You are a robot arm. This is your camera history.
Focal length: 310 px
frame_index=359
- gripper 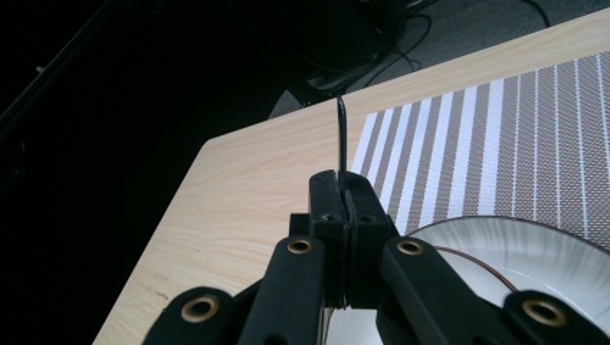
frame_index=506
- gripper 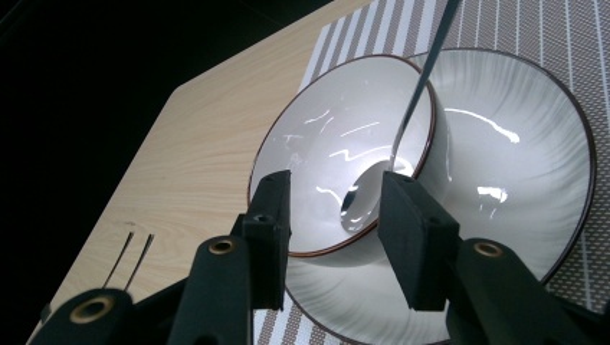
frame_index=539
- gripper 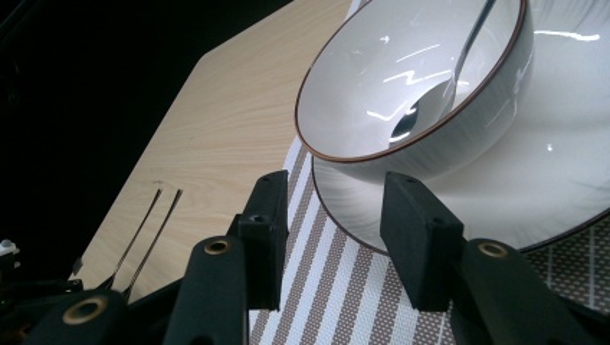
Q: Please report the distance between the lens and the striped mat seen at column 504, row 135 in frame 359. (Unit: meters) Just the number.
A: 0.257
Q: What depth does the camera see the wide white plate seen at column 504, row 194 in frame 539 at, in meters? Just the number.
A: 0.148
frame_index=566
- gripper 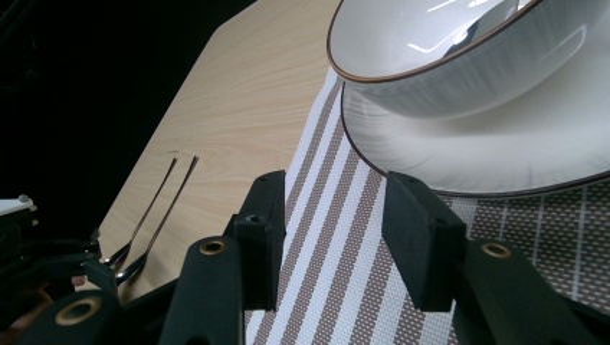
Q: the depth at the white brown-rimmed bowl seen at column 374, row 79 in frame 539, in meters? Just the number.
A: 0.191
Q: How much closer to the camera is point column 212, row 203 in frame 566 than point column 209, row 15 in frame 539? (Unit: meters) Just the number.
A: 1.013
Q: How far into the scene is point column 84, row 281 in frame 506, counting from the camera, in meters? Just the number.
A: 0.508
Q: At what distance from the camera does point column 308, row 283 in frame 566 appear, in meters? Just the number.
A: 0.192
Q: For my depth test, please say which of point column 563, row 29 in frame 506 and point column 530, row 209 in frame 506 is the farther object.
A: point column 563, row 29 in frame 506
